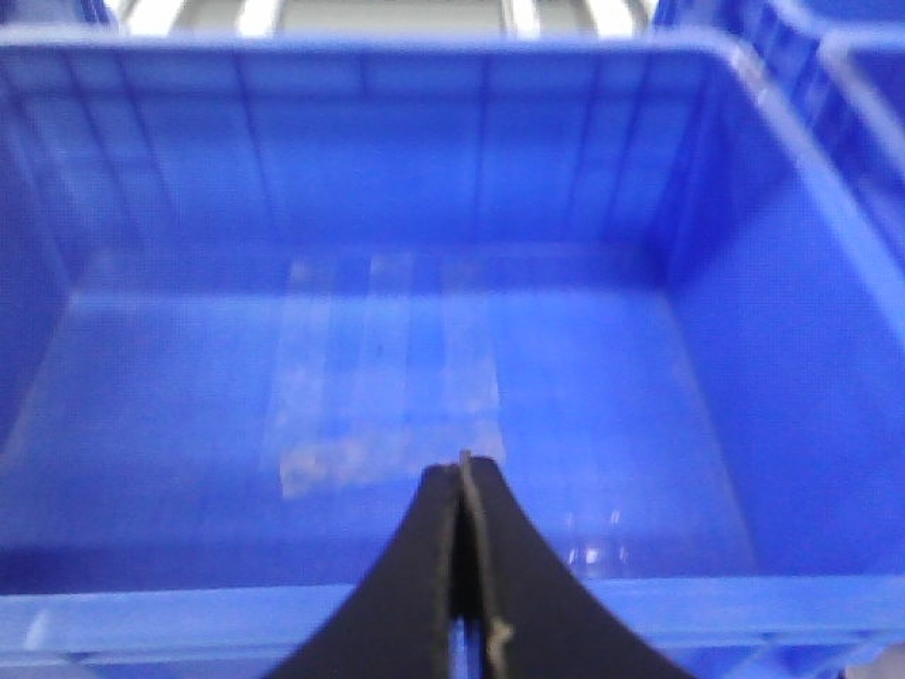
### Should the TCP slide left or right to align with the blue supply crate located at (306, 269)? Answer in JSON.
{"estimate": "left"}

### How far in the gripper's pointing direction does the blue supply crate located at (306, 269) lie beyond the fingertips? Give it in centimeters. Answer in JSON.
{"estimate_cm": 35.8}

